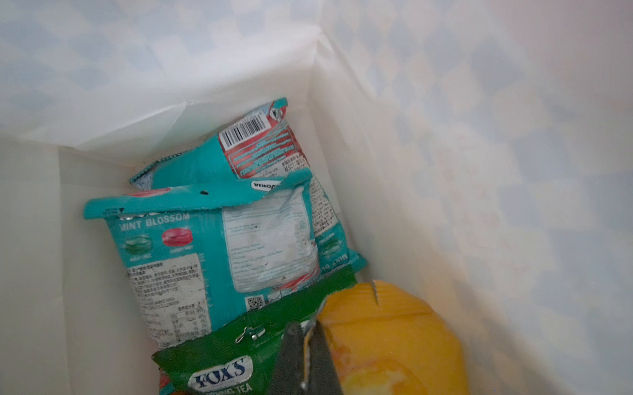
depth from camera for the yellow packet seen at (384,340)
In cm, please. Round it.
Approx. 10 cm
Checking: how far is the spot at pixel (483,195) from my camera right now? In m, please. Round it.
Approx. 0.08 m
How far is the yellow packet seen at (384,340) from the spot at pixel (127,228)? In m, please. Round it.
Approx. 0.15 m
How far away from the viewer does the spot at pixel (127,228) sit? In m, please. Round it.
Approx. 0.14 m
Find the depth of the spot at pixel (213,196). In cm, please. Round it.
Approx. 15 cm
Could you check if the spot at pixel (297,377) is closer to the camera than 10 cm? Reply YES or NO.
YES
